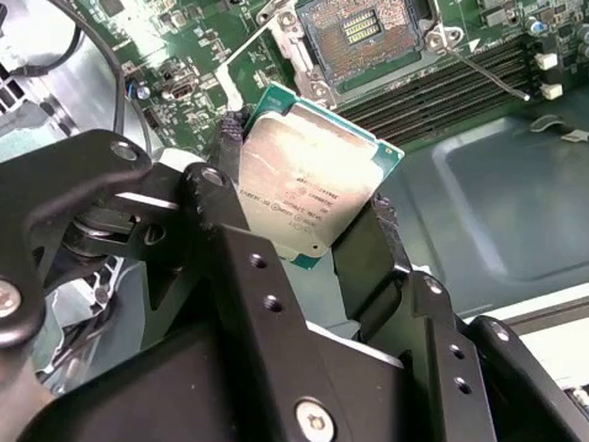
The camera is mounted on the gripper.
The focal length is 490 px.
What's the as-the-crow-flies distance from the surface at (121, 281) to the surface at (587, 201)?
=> approx. 0.302 meters
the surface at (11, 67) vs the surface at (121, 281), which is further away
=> the surface at (121, 281)
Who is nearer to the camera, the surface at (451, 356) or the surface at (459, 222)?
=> the surface at (451, 356)
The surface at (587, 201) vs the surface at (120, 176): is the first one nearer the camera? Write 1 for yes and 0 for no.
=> 0
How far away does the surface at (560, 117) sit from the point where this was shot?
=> approx. 0.292 meters
